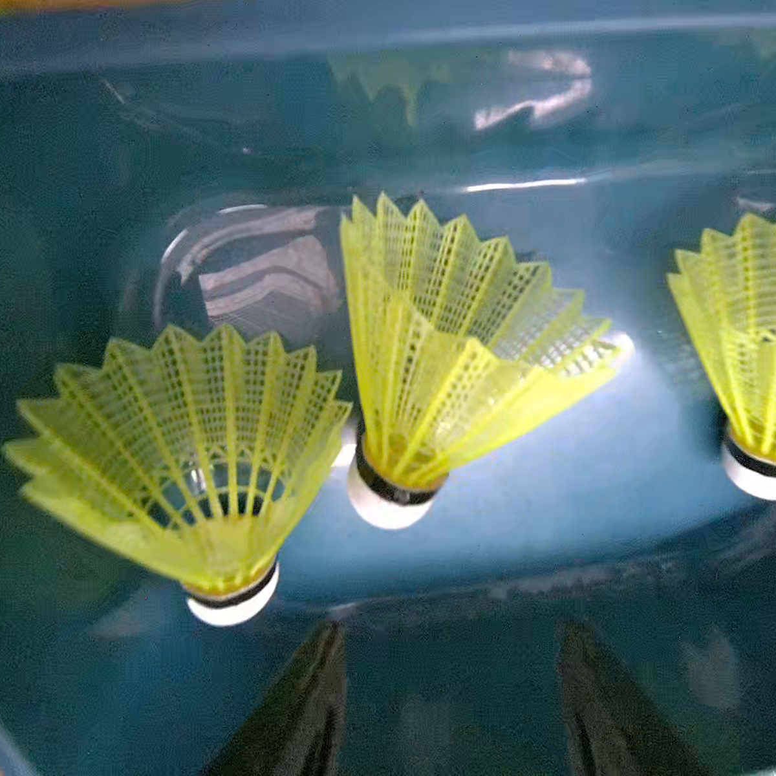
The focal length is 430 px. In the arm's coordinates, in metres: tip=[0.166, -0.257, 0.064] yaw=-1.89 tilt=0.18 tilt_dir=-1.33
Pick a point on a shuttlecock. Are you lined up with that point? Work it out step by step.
Shuttlecock: at (181, 451)
Spot straight below the gripper: (413, 487)
Gap right in the picture ~ -0.063 m
Gap up in the picture ~ 0.027 m
Picture right, in the arm's axes = (cos(yaw), sin(yaw)) = (cos(-1.89), sin(-1.89)) = (-0.314, -0.949)
Picture up, in the arm's axes = (-sin(yaw), cos(yaw)) = (0.949, -0.314)
Move = gap right * picture right + gap up * picture up = -0.063 * (-0.314, -0.949) + 0.027 * (0.949, -0.314) = (0.045, 0.051) m
Target = tip + move = (0.166, -0.257) + (0.045, 0.051) = (0.211, -0.206) m
Distance to move = sqrt(0.045**2 + 0.051**2) = 0.068 m
Lined up (within 0.02 m)? 0.068 >= 0.02, so no
